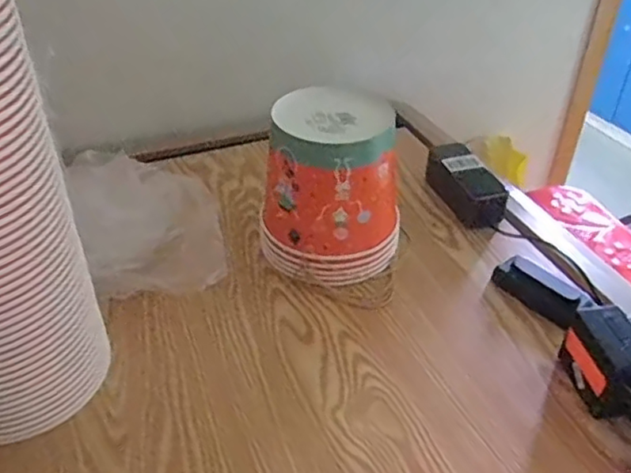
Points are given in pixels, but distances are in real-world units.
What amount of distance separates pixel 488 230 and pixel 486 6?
66.1cm

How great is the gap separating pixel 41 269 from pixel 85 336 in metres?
0.085

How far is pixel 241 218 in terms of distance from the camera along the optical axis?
77.9 cm

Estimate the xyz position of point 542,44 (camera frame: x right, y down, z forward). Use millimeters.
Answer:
(462, -390, 1259)

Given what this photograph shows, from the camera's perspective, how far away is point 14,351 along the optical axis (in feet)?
1.702

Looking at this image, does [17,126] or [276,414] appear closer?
[17,126]

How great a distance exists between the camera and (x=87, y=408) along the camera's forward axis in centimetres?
56.3

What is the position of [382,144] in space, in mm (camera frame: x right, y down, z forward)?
(69, -96, 651)

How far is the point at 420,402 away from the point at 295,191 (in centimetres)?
24.1

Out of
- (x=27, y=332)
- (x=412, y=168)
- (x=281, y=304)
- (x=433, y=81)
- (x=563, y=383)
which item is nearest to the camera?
(x=27, y=332)

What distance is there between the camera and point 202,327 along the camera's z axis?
0.638 meters

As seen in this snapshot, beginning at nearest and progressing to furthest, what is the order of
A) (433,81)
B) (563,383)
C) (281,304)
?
(563,383), (281,304), (433,81)

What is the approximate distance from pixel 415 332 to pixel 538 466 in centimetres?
17.7

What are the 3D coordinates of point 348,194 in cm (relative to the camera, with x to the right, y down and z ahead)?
(3.4, -4.2, 63.4)

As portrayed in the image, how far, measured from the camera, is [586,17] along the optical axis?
126.5cm

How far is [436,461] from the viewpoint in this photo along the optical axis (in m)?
0.530

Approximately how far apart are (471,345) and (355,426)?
0.529ft

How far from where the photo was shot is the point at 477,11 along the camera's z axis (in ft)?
4.023

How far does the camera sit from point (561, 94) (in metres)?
1.296

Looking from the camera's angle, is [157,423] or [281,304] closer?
[157,423]

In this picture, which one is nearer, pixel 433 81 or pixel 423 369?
pixel 423 369

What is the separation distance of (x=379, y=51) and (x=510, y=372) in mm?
833

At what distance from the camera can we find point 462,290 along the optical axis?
2.288 ft
